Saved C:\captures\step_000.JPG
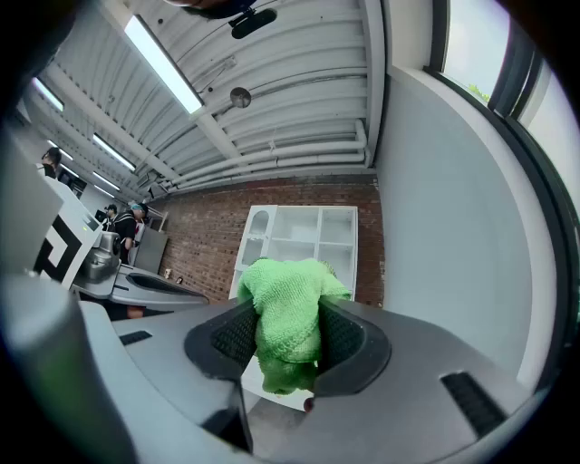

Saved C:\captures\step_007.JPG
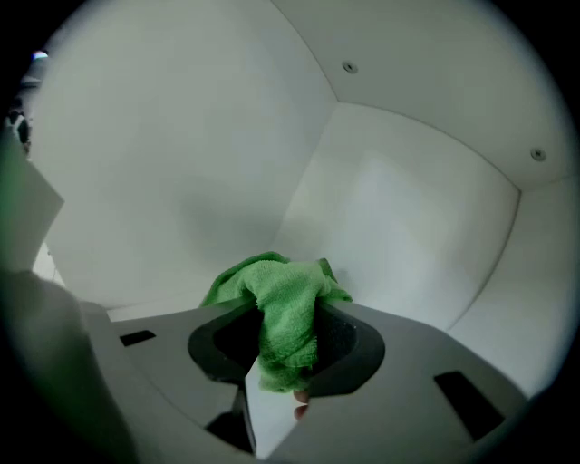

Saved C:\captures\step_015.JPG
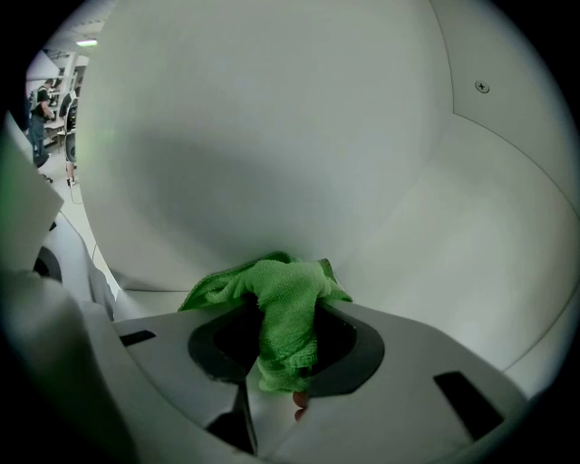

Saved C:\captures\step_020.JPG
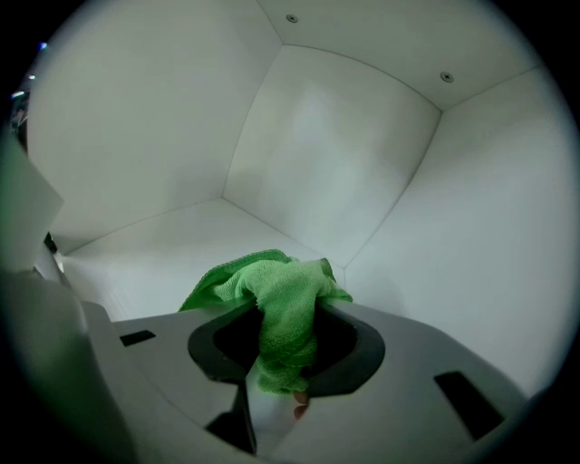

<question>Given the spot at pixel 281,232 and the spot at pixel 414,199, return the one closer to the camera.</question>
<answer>It looks like the spot at pixel 414,199 is nearer.</answer>
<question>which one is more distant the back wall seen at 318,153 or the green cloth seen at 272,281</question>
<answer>Farther: the back wall</answer>
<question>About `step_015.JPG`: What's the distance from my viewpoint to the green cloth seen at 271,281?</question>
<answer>Somewhere near 0.3 ft.</answer>
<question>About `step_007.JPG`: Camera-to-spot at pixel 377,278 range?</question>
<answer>Somewhere near 0.4 ft.</answer>
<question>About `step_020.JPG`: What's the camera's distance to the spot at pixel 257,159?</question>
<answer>I'd estimate 0.6 ft.</answer>
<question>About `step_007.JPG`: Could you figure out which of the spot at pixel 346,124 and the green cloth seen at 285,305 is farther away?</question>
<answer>The spot at pixel 346,124 is further away.</answer>
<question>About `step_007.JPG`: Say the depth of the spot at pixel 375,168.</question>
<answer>I'd estimate 0.4 ft.</answer>
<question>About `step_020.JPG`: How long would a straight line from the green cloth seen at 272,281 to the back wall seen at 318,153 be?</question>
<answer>Best guess: 0.6 ft.</answer>
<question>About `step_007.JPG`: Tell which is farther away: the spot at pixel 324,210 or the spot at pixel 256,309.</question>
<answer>Farther: the spot at pixel 324,210</answer>
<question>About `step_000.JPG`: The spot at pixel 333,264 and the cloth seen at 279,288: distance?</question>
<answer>Roughly 3.9 ft in a straight line.</answer>
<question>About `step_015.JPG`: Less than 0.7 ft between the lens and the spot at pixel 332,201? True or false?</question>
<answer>True</answer>
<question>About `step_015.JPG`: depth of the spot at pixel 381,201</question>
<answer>I'd say 0.4 ft.</answer>
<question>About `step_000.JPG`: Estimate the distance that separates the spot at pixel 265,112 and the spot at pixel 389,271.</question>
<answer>approx 6.8 ft</answer>
